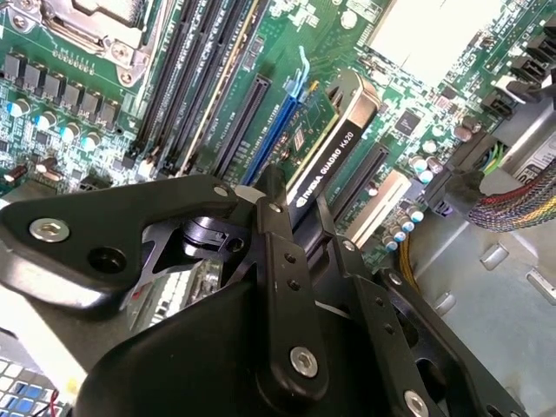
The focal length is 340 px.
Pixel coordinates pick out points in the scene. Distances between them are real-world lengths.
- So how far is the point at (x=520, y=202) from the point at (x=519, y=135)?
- 7.5 centimetres.
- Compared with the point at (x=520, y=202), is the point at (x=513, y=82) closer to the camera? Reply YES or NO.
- NO.
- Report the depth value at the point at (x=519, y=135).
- 19.3 centimetres.
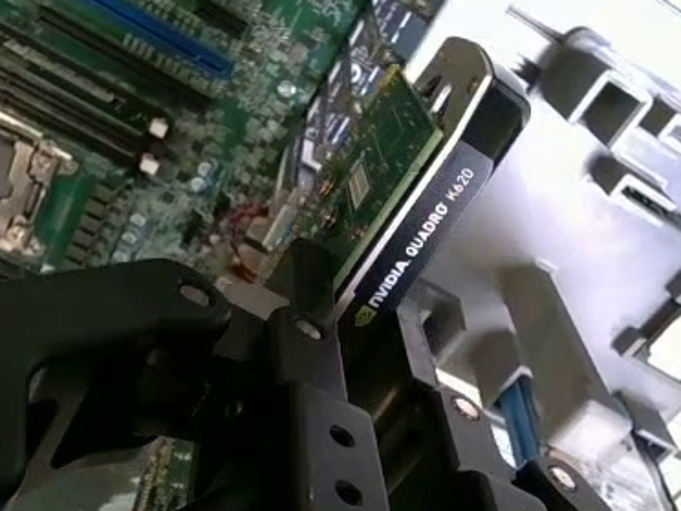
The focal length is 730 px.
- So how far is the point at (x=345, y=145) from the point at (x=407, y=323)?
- 5.0 centimetres.
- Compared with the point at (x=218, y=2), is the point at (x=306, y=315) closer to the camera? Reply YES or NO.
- YES.
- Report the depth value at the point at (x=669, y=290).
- 43.7 centimetres.
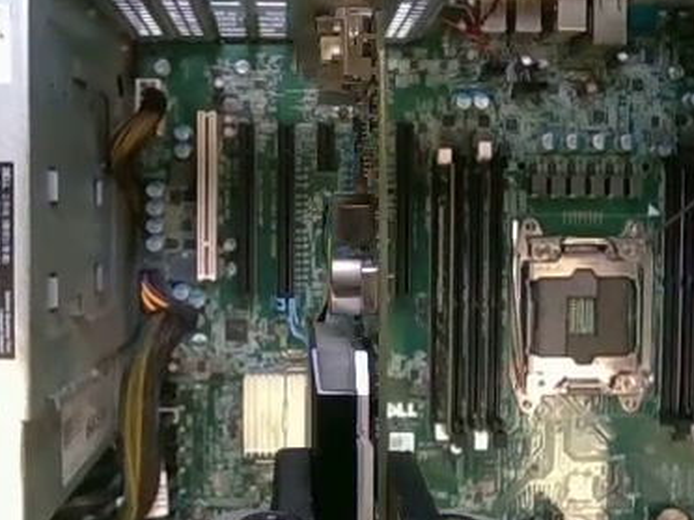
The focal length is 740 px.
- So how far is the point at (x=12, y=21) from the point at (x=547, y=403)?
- 31.3 centimetres.
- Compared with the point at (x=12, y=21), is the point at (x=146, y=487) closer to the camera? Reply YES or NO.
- NO.
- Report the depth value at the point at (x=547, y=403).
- 40.0 centimetres.
